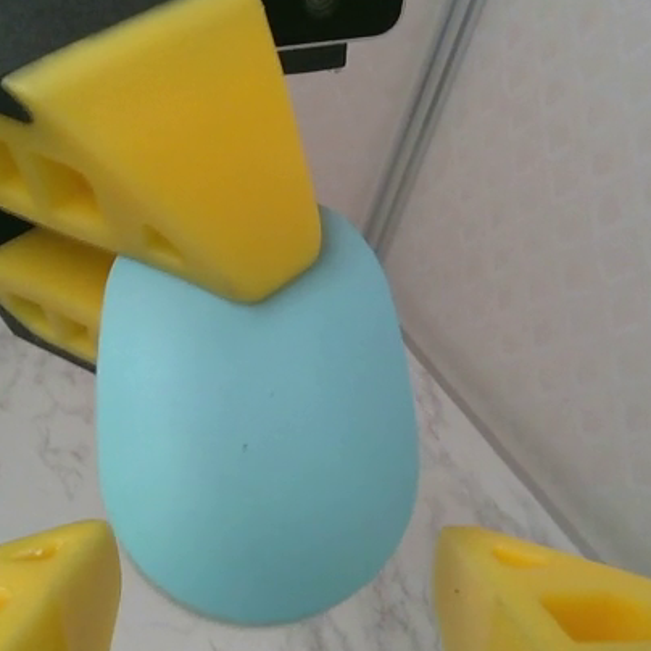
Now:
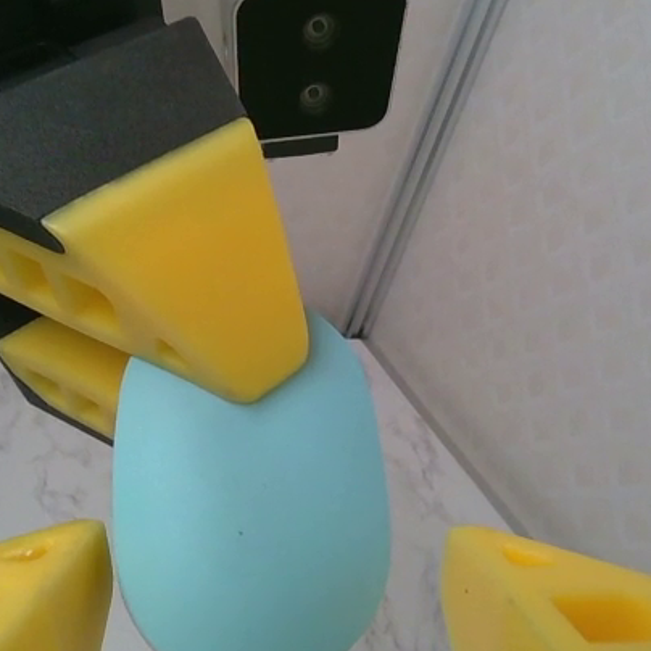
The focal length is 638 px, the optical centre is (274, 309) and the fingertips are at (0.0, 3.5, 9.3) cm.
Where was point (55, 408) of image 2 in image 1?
[41, 338]
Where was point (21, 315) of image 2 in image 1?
out of view
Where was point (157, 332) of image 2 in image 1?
[144, 217]
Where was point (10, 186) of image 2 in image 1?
out of view
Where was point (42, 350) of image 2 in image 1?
[24, 269]
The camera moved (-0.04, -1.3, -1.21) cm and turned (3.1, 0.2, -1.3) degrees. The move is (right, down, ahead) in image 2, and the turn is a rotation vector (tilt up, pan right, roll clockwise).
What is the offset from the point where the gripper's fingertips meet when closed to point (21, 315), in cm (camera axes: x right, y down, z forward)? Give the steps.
Match in image 1: out of view, so can't triangulate
Estimated depth ≈ 15.0 cm
Right of the camera = (x - centre x) · depth / focal length = (21 - 274) · 15.0 / 638 = -5.9 cm
Down from the camera = (y - centre y) · depth / focal length = (315 - 309) · 15.0 / 638 = 0.1 cm
Offset = (right, down, depth) - fingertips = (-5.9, 0.1, 15.0) - (0.0, 3.5, 9.3) = (-5.9, -3.4, 5.7) cm
If I closed now, would that point be between the fingertips? no
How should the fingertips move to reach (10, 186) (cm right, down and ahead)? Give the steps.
Match in image 1: out of view, so can't triangulate
Estimated depth ≈ 8.9 cm
Right of the camera = (x - centre x) · depth / focal length = (10 - 274) · 8.9 / 638 = -3.7 cm
Down from the camera = (y - centre y) · depth / focal length = (186 - 309) · 8.9 / 638 = -1.7 cm
Offset = (right, down, depth) - fingertips = (-3.7, -1.7, 8.9) - (0.0, 3.5, 9.3) = (-3.7, -5.2, -0.4) cm
If I closed now, would that point be between the fingertips? no
